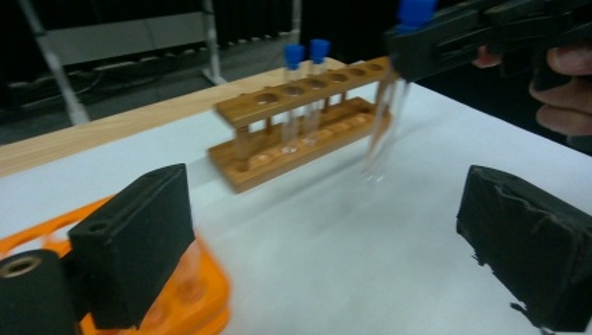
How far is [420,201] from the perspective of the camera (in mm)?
310

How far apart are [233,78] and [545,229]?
2.007m

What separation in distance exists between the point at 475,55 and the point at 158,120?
0.400m

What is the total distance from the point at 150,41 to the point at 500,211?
1804mm

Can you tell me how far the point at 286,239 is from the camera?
0.266m

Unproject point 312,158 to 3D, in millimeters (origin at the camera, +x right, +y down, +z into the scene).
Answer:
(18, -11, 347)

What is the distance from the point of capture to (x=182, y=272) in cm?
16.4

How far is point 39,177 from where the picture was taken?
304mm

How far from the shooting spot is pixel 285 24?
257.3 cm

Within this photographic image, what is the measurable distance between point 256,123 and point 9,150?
0.299 meters

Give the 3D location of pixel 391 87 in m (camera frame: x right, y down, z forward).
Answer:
(0.053, -0.045, 0.168)

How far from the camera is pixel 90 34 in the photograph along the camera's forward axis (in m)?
1.368

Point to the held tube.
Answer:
(380,131)

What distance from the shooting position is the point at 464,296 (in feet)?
0.771

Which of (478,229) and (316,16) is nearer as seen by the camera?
(478,229)

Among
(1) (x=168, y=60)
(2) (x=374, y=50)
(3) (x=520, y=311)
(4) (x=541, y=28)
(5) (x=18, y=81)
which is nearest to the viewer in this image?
(4) (x=541, y=28)

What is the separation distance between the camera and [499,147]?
39.3 cm

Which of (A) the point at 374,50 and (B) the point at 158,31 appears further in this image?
(B) the point at 158,31
